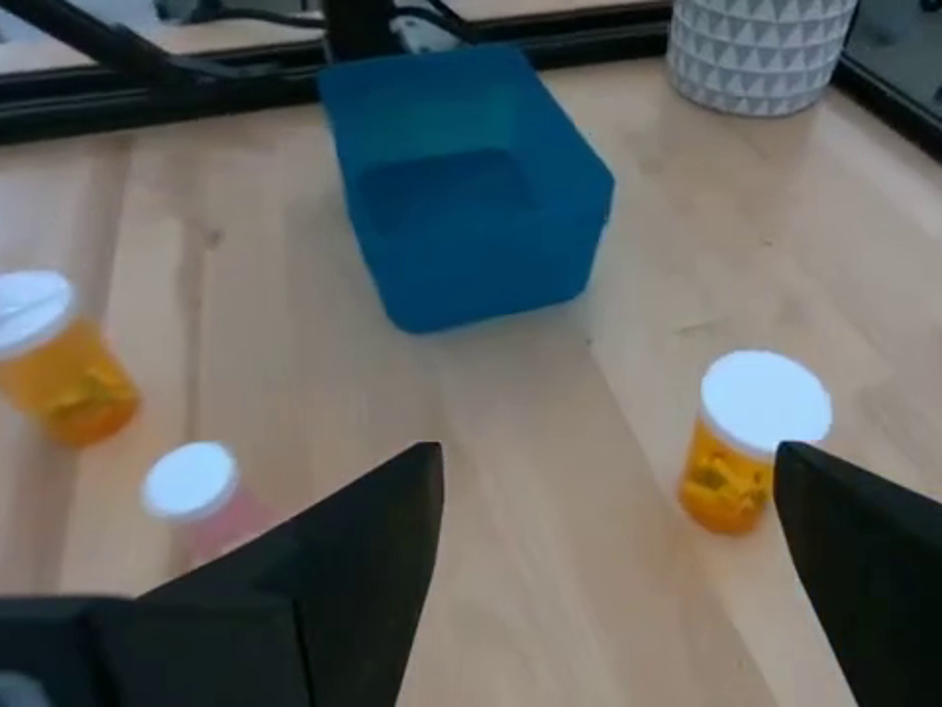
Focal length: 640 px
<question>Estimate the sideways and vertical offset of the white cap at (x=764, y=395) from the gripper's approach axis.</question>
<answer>Aligning the claw with the white cap at (x=764, y=395) in the tool frame takes 63 millimetres to the right and 33 millimetres down.</answer>
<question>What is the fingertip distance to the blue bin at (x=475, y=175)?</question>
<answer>From the end effector fingertips to the blue bin it is 346 millimetres.</answer>
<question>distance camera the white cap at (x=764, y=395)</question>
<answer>Seen from the camera, the white cap at (x=764, y=395) lies at a depth of 216 millimetres.</answer>
